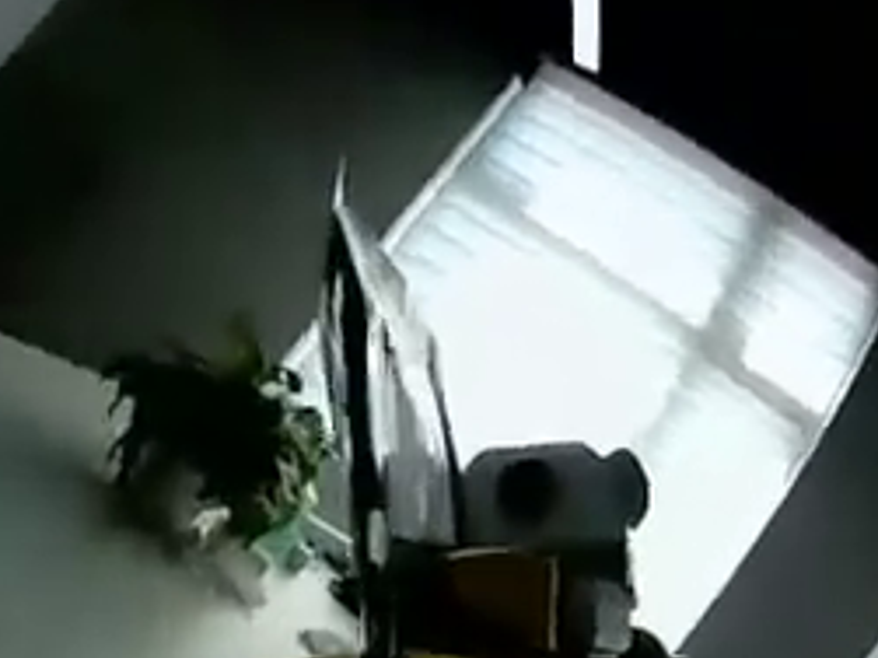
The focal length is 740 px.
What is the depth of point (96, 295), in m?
2.99
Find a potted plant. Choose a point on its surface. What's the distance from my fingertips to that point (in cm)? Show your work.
Where the fingertips would meet: pixel (359, 602), depth: about 12.4 cm
Potted plant: pixel (215, 449), depth: about 110.9 cm
Forward = object depth - fingertip depth = 110.9 - 12.4 = 98.5 cm
Right of the fingertips: about -24.3 cm
Down from the fingertips: about 15.2 cm
Total distance = sqrt(forward^2 + right^2 + down^2) = sqrt(98.5^2 + (-24.3)^2 + 15.2^2) = 102.6 cm
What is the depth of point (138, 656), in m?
0.73
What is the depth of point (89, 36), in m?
3.47
